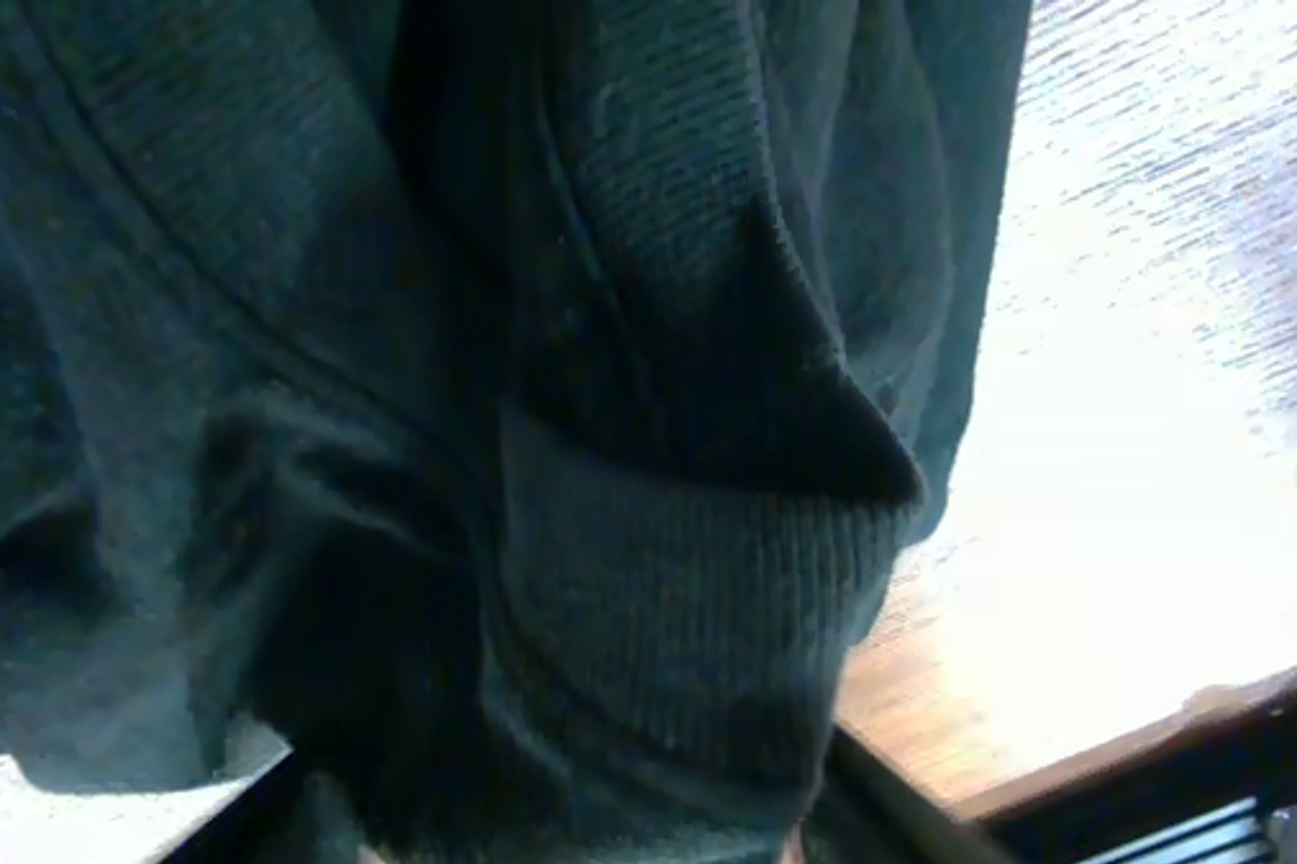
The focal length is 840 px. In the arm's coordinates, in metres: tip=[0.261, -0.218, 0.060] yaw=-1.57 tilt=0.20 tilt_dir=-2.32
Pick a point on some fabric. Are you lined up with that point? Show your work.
Fabric: at (367, 344)
Spot straight below the gripper: (578, 759)
Error right in the picture ~ -0.022 m
Error up in the picture ~ 0.037 m
Picture right, in the arm's axes = (cos(yaw), sin(yaw)) = (cos(-1.57), sin(-1.57)) = (0.001, -1.000)
Picture up, in the arm's axes = (-sin(yaw), cos(yaw)) = (1.000, 0.001)
Move = error right * picture right + error up * picture up = -0.022 * (0.001, -1.000) + 0.037 * (1.000, 0.001) = (0.037, 0.022) m
New position = tip + move = (0.261, -0.218) + (0.037, 0.022) = (0.298, -0.196) m
Distance to move = sqrt(0.037**2 + 0.022**2) = 0.043 m
Lined up (within 0.02 m)? 0.043 >= 0.02, so no
